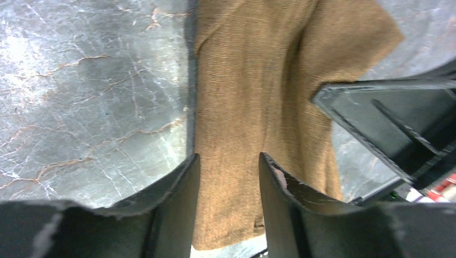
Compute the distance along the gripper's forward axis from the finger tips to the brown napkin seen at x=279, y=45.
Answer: Approx. 8.6 cm.
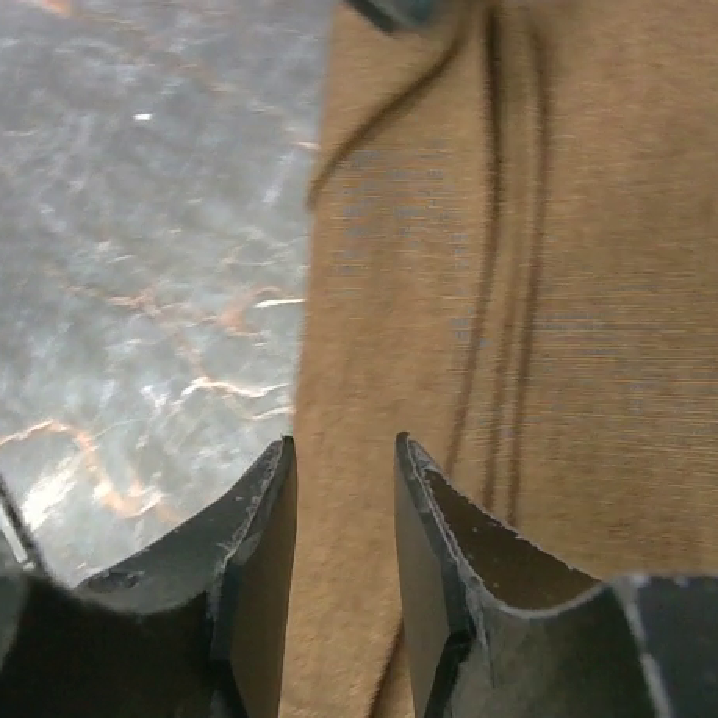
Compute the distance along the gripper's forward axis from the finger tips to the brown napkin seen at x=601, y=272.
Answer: Approx. 7.3 cm.
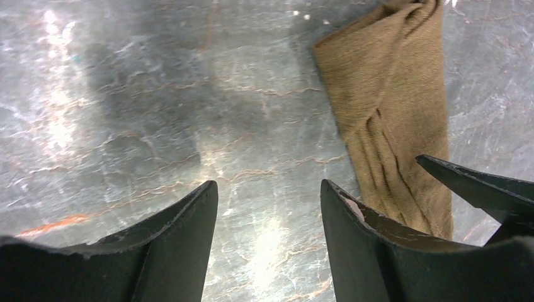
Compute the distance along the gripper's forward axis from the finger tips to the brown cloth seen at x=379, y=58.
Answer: Approx. 6.5 cm.
